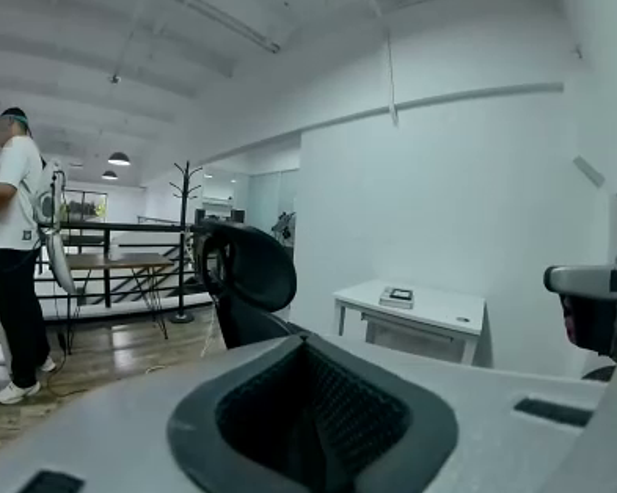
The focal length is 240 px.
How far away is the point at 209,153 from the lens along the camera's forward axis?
3.611 m

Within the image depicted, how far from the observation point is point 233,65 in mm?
3099

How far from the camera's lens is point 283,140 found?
2.619 meters

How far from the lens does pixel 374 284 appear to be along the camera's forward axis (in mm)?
1690

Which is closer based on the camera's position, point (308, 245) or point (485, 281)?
point (485, 281)

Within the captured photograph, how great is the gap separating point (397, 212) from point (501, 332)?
1.124 meters

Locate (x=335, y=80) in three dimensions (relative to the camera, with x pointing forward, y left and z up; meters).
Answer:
(1.978, -0.275, 1.604)

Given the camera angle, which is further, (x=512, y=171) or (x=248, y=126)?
(x=248, y=126)

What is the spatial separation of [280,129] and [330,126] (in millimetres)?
683

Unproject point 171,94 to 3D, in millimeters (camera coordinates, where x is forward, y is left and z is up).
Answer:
(3718, 2715, 2968)

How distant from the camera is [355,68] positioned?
182.5 centimetres

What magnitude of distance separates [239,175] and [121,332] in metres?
4.334

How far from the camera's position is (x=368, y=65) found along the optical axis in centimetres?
174.4

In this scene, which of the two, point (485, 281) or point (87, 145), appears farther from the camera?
point (87, 145)

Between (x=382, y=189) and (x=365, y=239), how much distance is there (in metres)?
0.438

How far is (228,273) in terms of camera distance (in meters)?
0.502

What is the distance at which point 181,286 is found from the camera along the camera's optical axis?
241.5 cm

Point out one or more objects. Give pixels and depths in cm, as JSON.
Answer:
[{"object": "desk", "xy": [410, 308], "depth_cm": 121.8}]
